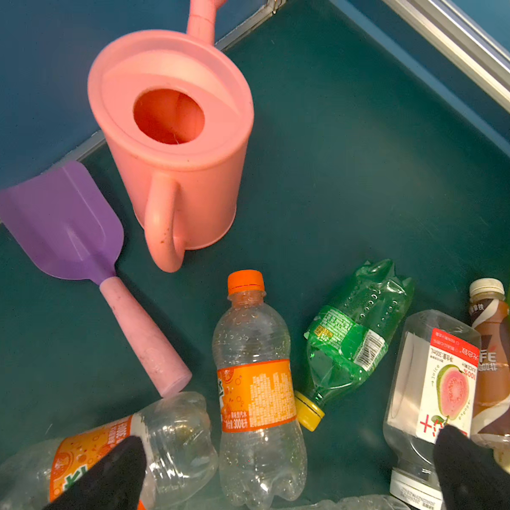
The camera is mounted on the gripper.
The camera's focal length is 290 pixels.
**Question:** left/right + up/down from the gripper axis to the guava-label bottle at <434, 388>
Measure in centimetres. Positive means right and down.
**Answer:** [13.1, 9.9]

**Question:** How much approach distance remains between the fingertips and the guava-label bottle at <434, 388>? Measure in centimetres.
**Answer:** 12.1

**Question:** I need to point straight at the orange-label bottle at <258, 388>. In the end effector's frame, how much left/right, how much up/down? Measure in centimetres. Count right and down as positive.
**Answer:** [-1.7, 6.1]

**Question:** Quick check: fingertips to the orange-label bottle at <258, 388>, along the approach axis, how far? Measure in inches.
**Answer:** 3.4

